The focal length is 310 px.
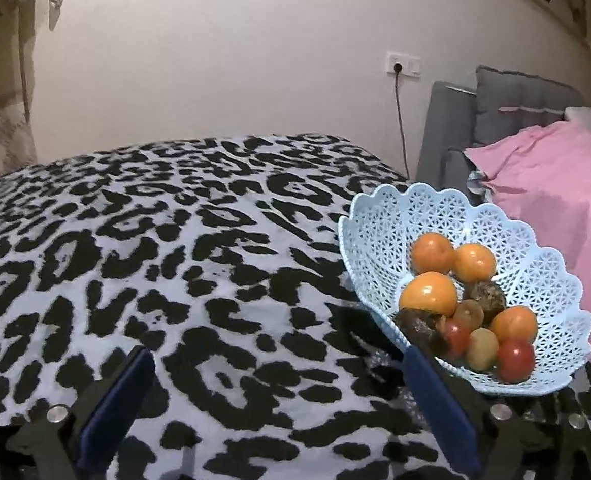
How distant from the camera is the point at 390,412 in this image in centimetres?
15.2

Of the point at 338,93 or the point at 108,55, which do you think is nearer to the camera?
the point at 108,55

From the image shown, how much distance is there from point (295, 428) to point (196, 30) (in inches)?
46.31

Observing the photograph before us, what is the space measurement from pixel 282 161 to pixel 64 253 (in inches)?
12.20

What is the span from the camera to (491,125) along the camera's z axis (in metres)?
1.109

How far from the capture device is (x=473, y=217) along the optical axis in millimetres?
274

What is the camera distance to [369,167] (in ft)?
1.444

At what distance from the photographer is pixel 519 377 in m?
0.144

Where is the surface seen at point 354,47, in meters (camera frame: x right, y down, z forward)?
(0.239, -0.760, 1.052)

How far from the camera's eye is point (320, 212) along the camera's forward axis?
1.054 feet

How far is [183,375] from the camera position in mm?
161

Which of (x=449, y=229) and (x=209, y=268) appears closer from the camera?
(x=209, y=268)

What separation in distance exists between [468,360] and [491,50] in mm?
1690

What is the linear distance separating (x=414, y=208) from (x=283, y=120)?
0.983m

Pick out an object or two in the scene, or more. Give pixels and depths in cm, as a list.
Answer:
- light blue lattice basket [389, 233]: 26.6 cm
- black-and-white leopard cloth [130, 238]: 25.4 cm
- wall socket [404, 65]: 113.2 cm

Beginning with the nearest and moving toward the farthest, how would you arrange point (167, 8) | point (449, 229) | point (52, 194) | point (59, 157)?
point (449, 229) < point (52, 194) < point (167, 8) < point (59, 157)

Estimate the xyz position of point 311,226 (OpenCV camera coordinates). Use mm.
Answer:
(15, -13, 299)

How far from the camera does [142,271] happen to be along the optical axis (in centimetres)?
22.8
